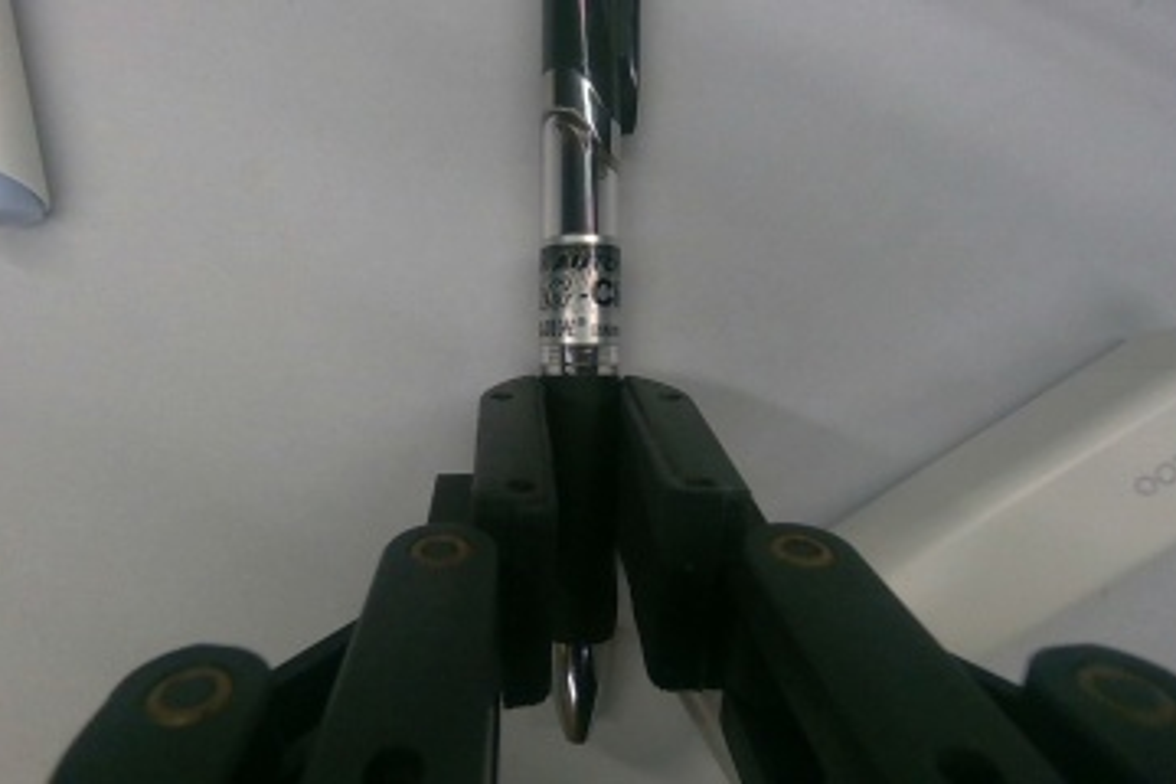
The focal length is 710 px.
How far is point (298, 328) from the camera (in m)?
0.110
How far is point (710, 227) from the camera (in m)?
0.109
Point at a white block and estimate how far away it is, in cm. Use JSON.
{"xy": [1020, 491], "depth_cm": 8.9}
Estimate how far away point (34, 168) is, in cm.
10.4
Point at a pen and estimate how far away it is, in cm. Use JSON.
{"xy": [583, 197], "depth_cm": 9.0}
